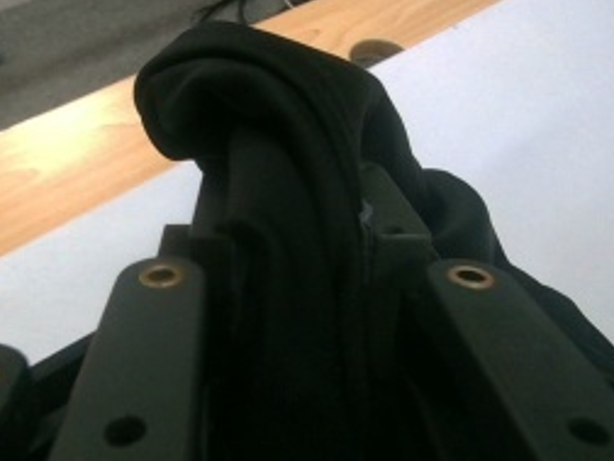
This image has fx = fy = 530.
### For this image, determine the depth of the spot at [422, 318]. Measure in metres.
Around 0.081 m

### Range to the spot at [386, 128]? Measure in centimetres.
Around 13.5 cm

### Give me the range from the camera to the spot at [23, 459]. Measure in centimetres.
Around 6.0 cm

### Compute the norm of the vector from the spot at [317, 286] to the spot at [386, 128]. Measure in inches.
Around 2.5 in

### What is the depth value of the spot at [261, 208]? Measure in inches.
Around 3.4 in

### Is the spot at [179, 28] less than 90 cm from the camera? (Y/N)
N

